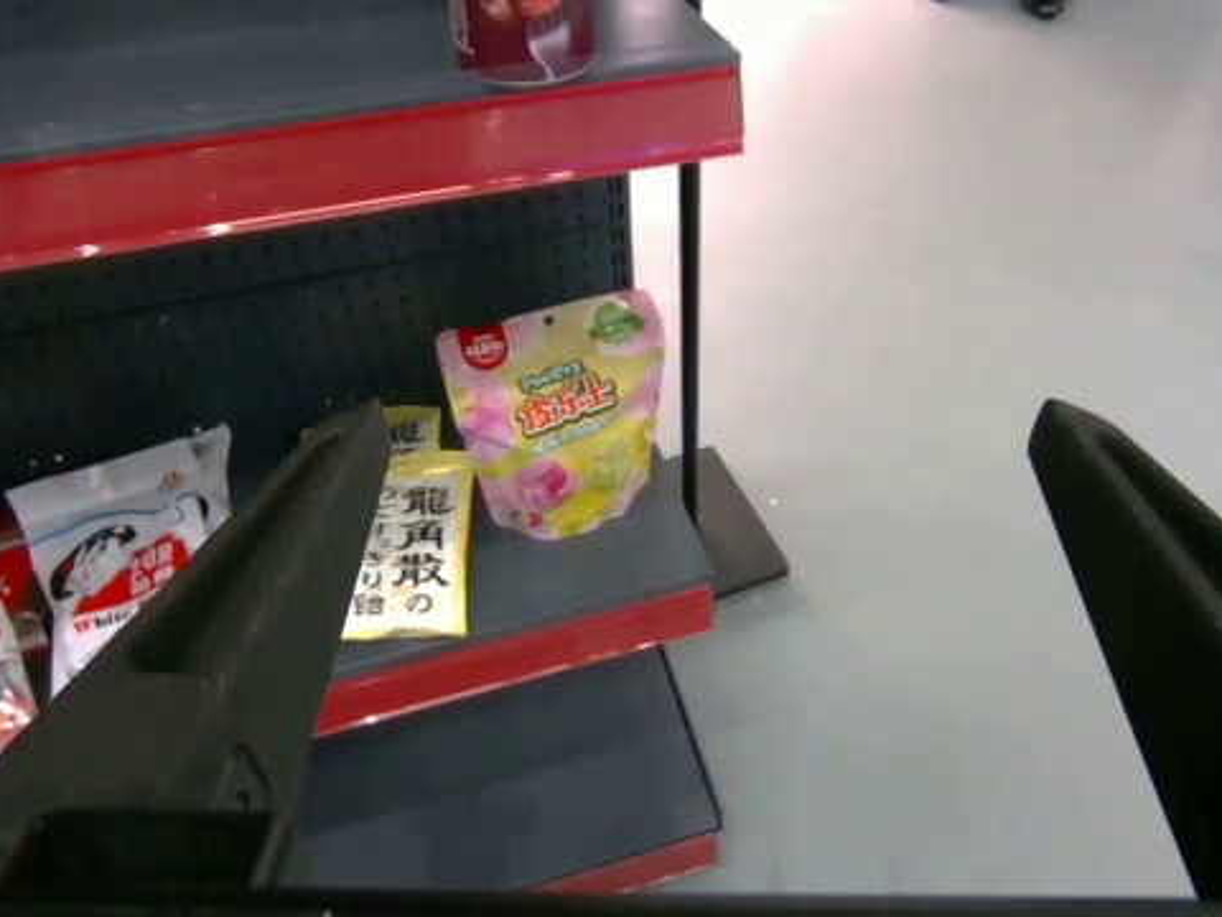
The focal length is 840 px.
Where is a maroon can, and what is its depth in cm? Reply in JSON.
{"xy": [523, 36], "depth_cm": 36.1}
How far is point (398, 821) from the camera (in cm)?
97.3
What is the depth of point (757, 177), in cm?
210.4
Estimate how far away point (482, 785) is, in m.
1.000
